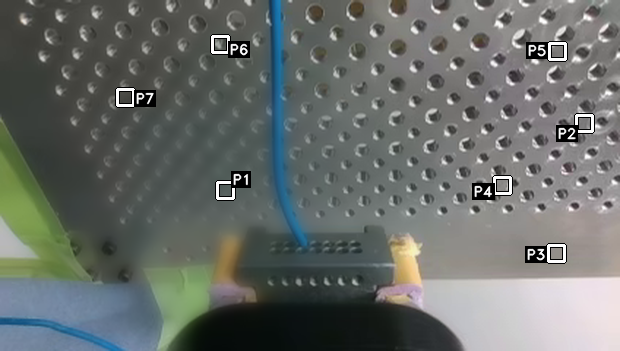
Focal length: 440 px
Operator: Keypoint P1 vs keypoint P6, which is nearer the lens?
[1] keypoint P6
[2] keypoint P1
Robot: [1]
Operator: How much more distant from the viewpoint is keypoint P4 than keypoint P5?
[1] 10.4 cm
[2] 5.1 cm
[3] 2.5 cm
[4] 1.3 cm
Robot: [2]
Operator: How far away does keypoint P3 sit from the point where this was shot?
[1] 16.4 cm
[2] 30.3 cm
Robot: [2]
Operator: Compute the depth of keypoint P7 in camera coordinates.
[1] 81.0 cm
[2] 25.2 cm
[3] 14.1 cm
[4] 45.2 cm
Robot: [2]
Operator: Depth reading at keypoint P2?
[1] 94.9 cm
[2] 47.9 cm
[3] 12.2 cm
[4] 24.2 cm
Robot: [4]
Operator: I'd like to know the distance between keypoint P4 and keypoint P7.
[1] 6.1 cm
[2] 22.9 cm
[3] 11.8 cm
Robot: [2]
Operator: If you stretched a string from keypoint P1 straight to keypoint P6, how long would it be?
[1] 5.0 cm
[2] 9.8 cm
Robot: [2]
